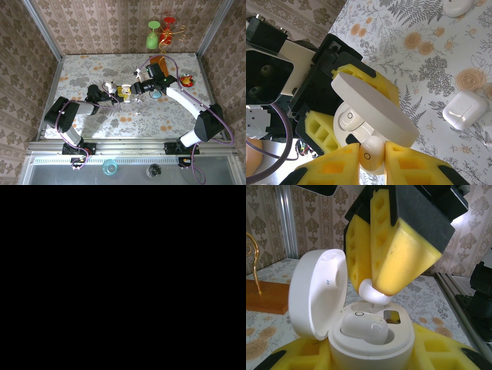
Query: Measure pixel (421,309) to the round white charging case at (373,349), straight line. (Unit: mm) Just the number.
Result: 414
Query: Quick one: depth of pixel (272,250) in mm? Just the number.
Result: 666
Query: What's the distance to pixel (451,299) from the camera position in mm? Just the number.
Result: 495
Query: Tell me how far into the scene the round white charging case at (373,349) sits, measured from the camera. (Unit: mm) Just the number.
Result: 54
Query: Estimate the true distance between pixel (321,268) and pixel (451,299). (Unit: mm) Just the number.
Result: 522
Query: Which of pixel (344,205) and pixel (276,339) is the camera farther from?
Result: pixel (344,205)
